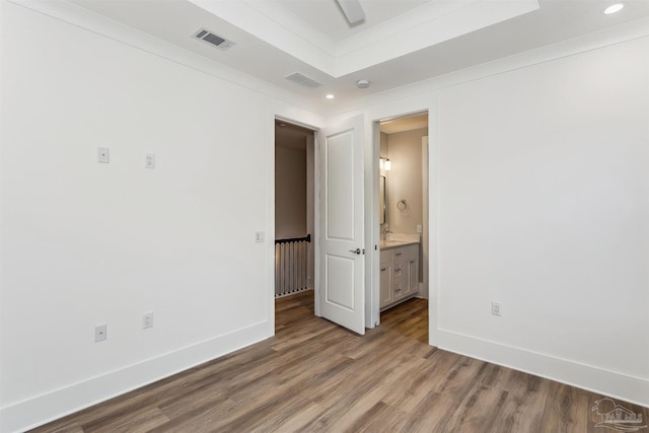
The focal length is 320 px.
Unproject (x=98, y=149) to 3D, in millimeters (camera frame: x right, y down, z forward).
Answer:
(-1542, -458, 2184)

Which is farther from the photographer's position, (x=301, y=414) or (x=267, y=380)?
(x=267, y=380)

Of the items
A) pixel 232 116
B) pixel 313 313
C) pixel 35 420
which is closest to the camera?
pixel 35 420

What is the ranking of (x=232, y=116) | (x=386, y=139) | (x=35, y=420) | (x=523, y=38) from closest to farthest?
1. (x=35, y=420)
2. (x=523, y=38)
3. (x=232, y=116)
4. (x=386, y=139)

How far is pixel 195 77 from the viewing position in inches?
106

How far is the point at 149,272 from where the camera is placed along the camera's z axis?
2439mm

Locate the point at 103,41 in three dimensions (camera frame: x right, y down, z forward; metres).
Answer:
(-1.52, -1.21, 2.20)

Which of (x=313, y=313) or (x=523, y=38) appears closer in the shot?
(x=523, y=38)

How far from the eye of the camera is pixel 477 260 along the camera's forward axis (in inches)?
113

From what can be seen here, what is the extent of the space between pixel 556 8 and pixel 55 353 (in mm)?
3857

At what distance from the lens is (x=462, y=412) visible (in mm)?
2076

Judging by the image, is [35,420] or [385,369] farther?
[385,369]

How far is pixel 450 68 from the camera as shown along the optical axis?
9.46ft

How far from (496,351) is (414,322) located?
43.6 inches

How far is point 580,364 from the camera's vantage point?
237 centimetres

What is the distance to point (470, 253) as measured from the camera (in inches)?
115

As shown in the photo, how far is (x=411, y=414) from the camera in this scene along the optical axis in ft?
6.75

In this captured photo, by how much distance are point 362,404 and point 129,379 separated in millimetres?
1678

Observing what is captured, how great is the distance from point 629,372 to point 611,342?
203 mm

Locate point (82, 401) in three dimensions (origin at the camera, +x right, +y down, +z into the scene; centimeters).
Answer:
(-159, 121, 210)

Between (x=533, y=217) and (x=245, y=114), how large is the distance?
2.70 meters

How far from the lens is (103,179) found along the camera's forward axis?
2.21 meters

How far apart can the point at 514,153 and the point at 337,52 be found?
72.5 inches
